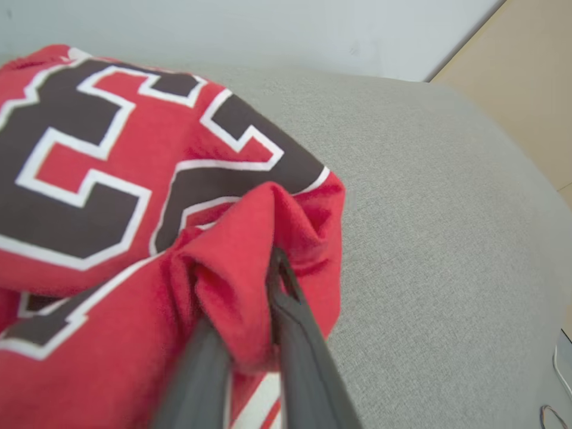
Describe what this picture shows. A red cloth with black and white geometric patterns lies bunched on a grey surface, with part of it raised near the blurry dark gripper at the bottom.
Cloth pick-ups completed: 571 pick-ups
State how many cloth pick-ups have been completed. 571 pick-ups
The spot at (519, 305) is how far from the camera? (Unit: cm) A rough figure will do. Say it as you would aloud. Twenty-seven centimetres.
Distance from the spot at (221, 29) to the spot at (410, 376)? (Unit: cm) A rough figure will do. Say it as you would aloud. Fifty-eight centimetres.
Quick one: depth of the spot at (410, 376)? (Unit: cm) A rough figure will do. Say it as you would aloud. Eighteen centimetres.
What depth does the camera see the seat at (446, 238) at? (Unit: cm) A rough figure will do. Say it as you would aloud. Twenty-seven centimetres.
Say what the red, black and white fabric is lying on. A grey surface
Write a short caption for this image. A gripper at a red, black and white patterned cloth on a grey surface.
